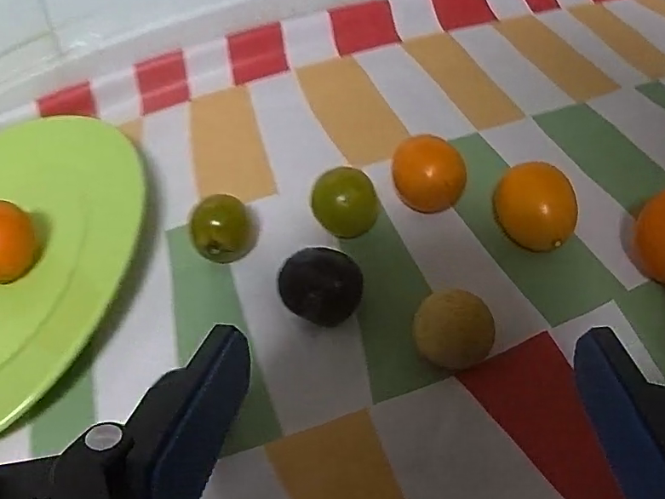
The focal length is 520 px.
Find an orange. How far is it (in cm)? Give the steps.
Pixel: (533, 199)
Edges: (526, 164), (544, 250)
Size in the image = sqrt((544 - 526)^2 + (250 - 164)^2) = 88 px
Actual size: about 3.5 cm
Depth = focal length * actual size / size in the image = 520 * 3.5 / 88 = 20.7 cm
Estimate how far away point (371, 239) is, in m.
0.216
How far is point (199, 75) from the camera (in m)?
0.308
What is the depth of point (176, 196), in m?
0.240
